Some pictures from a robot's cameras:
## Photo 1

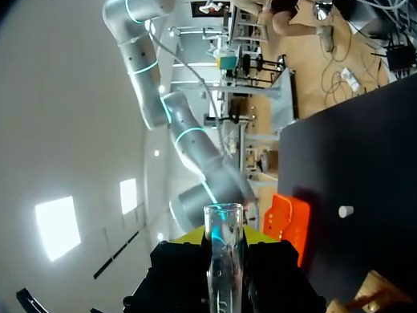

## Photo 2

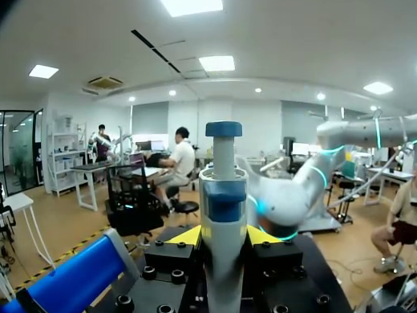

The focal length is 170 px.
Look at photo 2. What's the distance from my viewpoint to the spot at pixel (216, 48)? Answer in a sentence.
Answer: The z-distance from the camera to the spot at pixel (216, 48) is 229 cm.
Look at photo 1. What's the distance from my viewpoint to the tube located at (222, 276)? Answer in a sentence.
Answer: The distance between the camera and the tube located at (222, 276) comes out to 9 cm.
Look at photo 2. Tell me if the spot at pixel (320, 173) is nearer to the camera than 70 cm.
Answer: yep
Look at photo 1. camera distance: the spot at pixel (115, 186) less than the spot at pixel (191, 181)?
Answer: yep
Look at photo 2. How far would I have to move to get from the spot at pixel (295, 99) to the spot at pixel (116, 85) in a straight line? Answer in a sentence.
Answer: Between the spot at pixel (295, 99) and the spot at pixel (116, 85), the distance is 511 cm.
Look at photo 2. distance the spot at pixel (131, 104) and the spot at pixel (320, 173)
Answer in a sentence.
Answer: The distance from the spot at pixel (131, 104) to the spot at pixel (320, 173) is 621 cm.
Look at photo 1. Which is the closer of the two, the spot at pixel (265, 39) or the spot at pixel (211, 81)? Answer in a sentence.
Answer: Between the spot at pixel (211, 81) and the spot at pixel (265, 39), the nearer to the camera turns out to be the spot at pixel (265, 39).
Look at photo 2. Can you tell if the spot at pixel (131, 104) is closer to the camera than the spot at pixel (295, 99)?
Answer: nope
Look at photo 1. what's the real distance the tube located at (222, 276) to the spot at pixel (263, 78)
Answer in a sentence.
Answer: The real-world distance between the tube located at (222, 276) and the spot at pixel (263, 78) is approximately 375 cm.
